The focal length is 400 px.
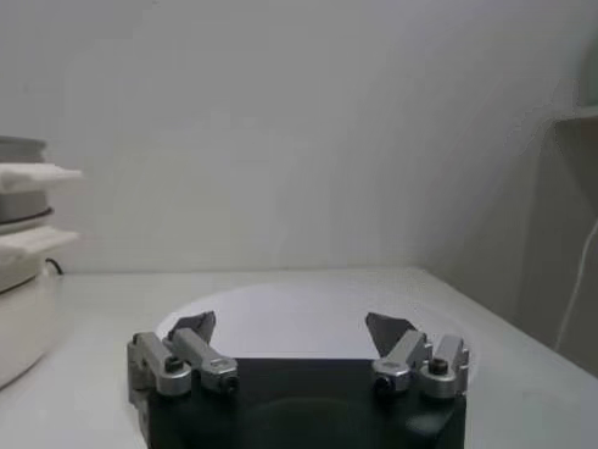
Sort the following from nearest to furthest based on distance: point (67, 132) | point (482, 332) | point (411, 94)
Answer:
point (482, 332)
point (67, 132)
point (411, 94)

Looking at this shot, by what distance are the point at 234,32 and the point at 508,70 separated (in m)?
0.508

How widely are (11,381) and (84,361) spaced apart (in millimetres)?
64

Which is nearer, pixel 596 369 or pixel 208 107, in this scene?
pixel 208 107

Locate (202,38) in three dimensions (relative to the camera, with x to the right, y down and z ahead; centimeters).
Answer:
(-16.5, -31.6, 67.0)

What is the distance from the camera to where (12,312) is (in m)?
0.337

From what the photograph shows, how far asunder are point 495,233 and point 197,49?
665 mm

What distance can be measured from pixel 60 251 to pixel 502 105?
2.838 feet

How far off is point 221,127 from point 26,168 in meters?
0.415

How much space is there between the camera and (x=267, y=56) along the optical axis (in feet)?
2.269

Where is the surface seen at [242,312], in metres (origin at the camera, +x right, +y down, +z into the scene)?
(-0.072, 0.113, 0.505)

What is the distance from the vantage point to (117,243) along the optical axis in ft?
2.331

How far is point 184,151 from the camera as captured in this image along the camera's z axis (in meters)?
0.697

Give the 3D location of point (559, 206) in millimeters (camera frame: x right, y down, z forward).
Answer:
(523, -35, 832)

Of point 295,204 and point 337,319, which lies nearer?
point 337,319

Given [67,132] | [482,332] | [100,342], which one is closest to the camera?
[100,342]

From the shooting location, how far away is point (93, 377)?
14.43 inches

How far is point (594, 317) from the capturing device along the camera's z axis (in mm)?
879

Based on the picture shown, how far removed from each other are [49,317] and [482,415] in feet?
1.368

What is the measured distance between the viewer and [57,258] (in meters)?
0.699

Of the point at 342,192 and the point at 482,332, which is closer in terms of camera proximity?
the point at 482,332

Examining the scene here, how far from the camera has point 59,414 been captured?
1.023ft

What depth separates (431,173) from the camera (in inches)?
30.60
